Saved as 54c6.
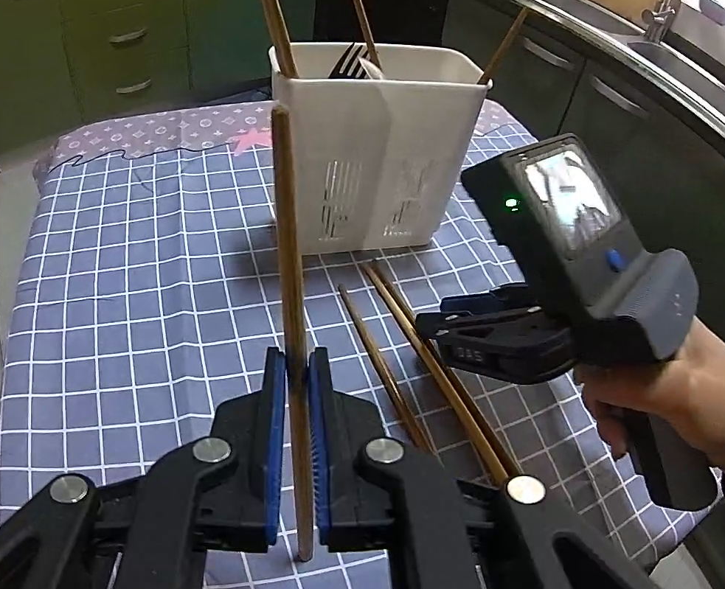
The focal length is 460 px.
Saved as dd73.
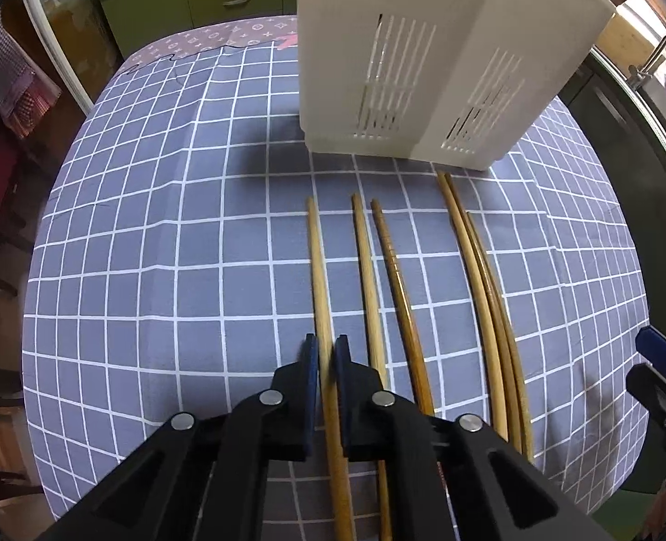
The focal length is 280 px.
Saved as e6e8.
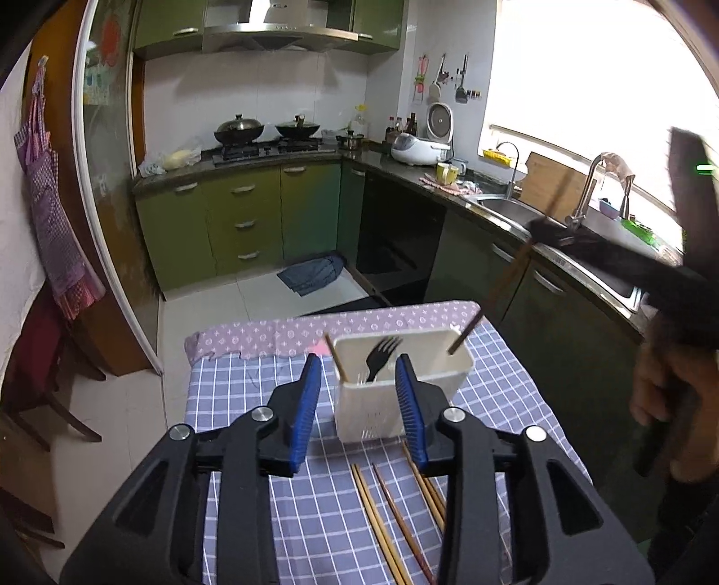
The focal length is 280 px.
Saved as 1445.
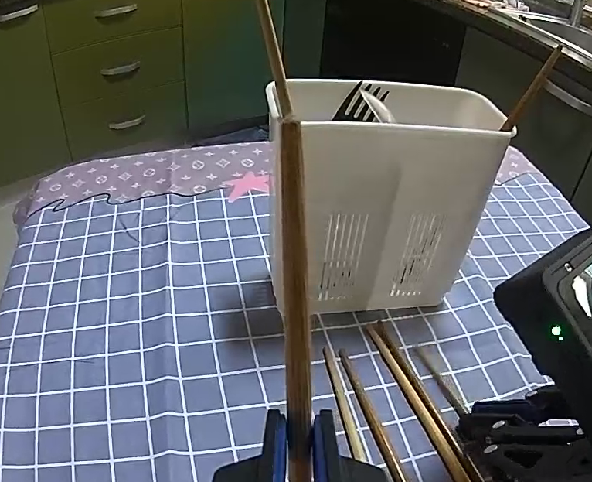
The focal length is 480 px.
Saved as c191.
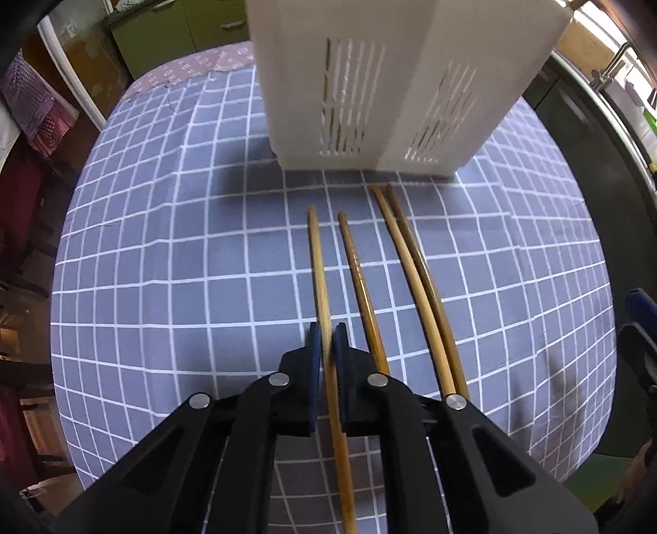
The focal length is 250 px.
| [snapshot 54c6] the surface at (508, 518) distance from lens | 2.8 in |
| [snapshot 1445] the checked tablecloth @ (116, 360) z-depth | 12.2 in |
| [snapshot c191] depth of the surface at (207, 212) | 5.9 in |
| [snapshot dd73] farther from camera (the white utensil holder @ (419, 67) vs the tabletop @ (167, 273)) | the tabletop |
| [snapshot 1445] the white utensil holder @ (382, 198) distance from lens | 11.0 in |
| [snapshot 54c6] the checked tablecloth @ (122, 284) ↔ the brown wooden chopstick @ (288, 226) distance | 10.5 in |
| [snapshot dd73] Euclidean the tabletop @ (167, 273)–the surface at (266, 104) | 5.4 in |
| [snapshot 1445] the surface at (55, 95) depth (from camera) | 58.6 in |
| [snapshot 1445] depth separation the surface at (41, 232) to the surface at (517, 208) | 2.8 in |
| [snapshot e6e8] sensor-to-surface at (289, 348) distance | 18.4 in |
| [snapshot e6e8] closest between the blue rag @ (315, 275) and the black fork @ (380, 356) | the black fork |
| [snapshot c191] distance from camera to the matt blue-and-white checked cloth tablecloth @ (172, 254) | 5.6 in |
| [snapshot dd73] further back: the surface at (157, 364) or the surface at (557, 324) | the surface at (557, 324) |
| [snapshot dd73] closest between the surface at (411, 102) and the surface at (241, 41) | the surface at (411, 102) |
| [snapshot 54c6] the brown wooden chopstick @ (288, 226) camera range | 4.6 in |
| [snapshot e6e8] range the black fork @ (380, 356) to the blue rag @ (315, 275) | 65.0 in |
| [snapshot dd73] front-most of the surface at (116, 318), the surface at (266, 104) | the surface at (116, 318) |
